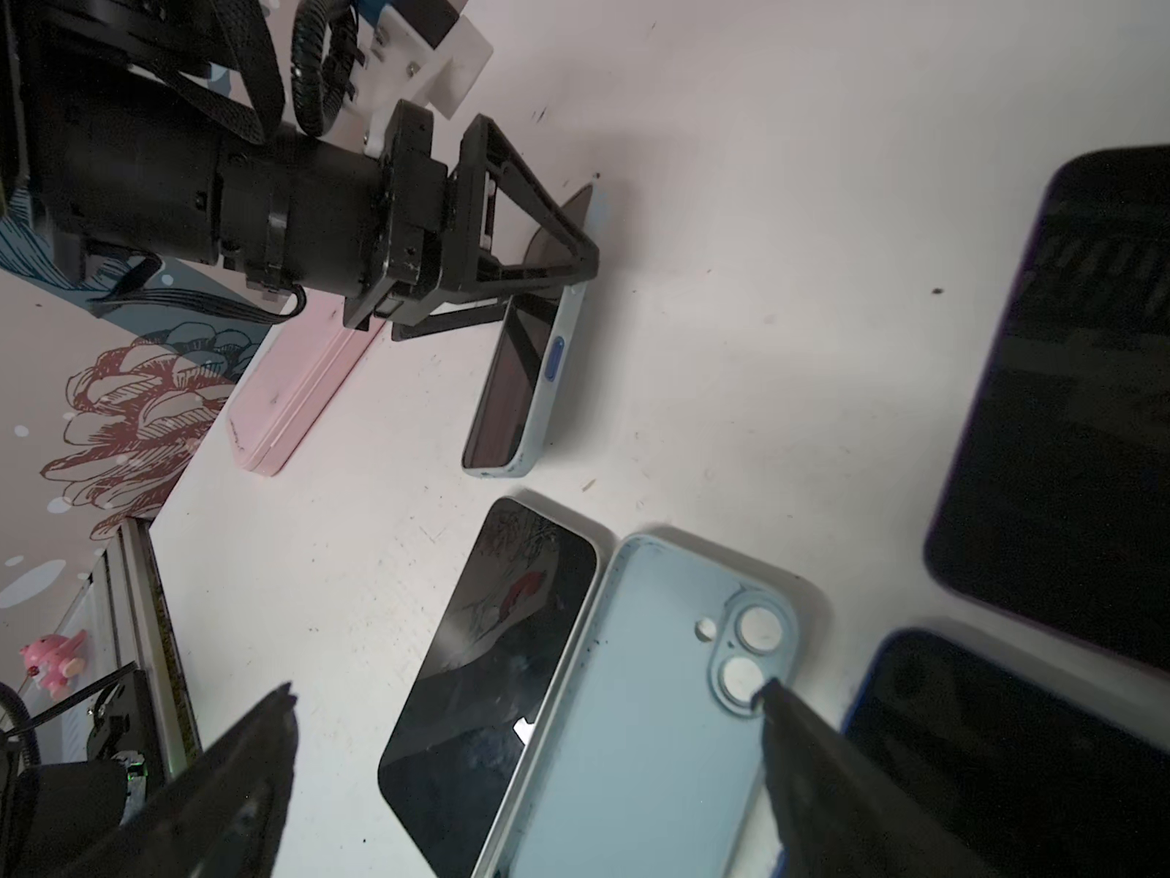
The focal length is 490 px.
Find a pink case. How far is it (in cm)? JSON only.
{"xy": [286, 391], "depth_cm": 38.9}
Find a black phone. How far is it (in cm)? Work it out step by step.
Location: (1085, 510)
Opposite edges: (1079, 158), (1079, 638)
Size in the image = 638 − 158 = 480 px
True size ≈ 14.6 cm
Distance = focal length × true size ÷ size in the image = 490 × 14.6 ÷ 480 = 14.9 cm
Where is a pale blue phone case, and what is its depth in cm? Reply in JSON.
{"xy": [642, 784], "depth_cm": 18.3}
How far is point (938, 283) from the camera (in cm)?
18.5
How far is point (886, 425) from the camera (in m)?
0.18
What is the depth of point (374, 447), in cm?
34.9
